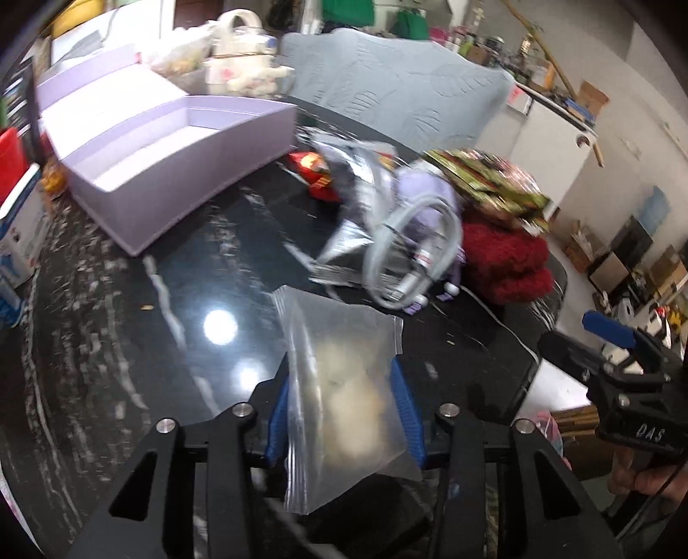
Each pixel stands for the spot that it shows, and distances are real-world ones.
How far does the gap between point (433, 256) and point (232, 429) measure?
14.3 cm

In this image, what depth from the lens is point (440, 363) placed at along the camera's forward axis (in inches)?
5.70

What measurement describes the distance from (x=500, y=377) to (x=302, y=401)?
0.131 metres

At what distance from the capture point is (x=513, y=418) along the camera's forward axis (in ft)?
0.418

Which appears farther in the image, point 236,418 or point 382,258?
point 382,258

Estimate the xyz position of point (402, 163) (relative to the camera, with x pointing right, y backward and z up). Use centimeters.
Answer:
(7.7, -30.4, 16.3)

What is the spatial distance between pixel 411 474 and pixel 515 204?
0.551ft

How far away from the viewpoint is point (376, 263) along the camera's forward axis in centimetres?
14.4

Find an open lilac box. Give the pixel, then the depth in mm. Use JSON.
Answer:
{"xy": [171, 171], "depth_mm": 152}

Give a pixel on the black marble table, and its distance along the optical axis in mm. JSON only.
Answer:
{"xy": [150, 326], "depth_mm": 127}

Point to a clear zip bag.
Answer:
[344, 379]

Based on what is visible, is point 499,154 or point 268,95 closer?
point 268,95

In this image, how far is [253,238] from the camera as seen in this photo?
181 mm

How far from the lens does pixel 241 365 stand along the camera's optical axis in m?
0.126

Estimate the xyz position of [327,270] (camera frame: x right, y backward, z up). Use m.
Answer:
(-0.009, -0.158, 0.012)

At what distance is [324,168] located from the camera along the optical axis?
0.202 m

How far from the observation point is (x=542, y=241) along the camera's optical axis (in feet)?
0.468

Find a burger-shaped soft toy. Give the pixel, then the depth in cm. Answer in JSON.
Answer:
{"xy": [486, 181], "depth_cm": 15.5}

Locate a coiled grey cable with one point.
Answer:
(412, 257)

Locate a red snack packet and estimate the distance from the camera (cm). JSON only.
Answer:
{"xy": [313, 171], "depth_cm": 20.4}

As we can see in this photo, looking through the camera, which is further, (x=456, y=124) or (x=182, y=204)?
(x=456, y=124)

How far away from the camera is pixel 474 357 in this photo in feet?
0.492

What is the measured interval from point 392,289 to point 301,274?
0.193 ft
